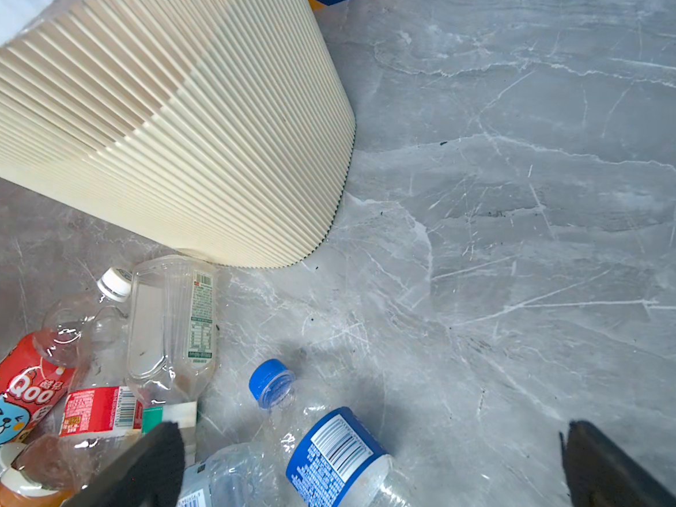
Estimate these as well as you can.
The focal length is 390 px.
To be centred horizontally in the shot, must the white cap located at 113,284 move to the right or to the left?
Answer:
right
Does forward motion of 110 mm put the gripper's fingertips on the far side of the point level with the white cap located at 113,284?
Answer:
No.
